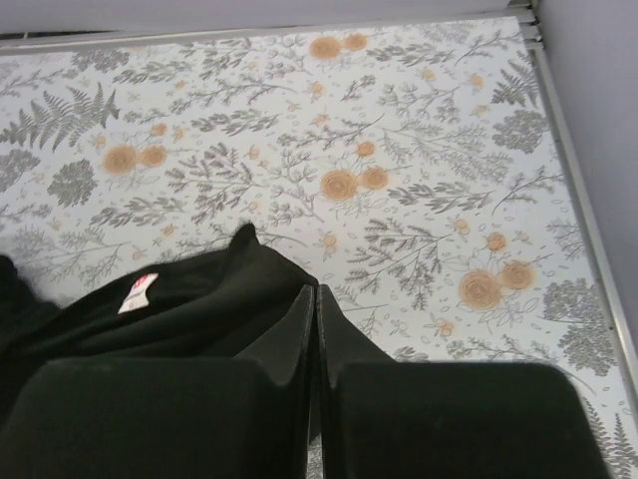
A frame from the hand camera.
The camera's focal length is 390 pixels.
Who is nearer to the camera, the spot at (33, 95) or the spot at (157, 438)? The spot at (157, 438) is nearer the lens.
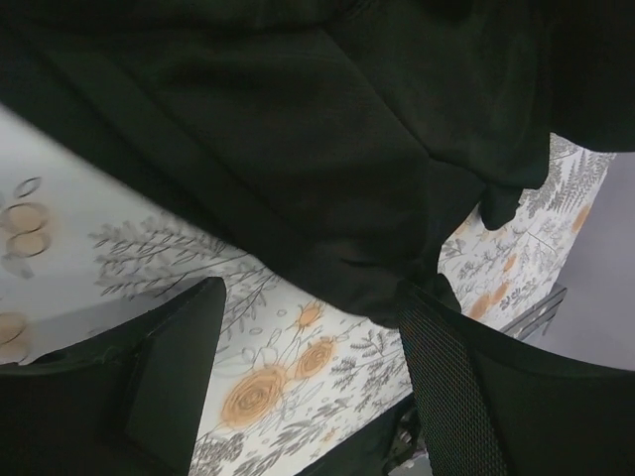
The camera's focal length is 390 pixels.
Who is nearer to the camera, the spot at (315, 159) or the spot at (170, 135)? The spot at (170, 135) is nearer the lens.
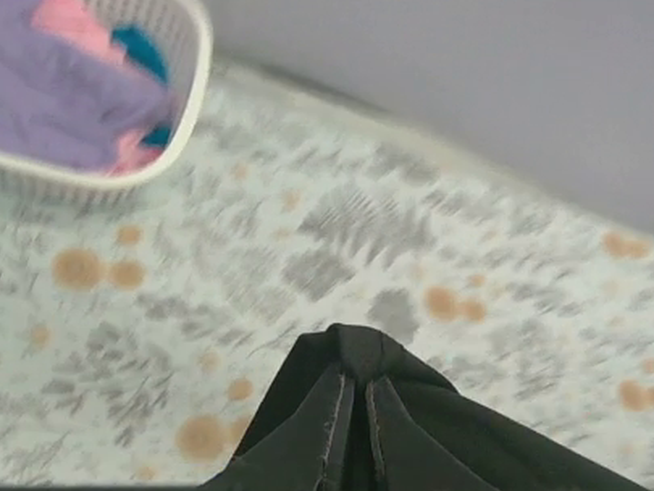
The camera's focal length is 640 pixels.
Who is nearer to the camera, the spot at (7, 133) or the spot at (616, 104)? The spot at (7, 133) is nearer the lens.
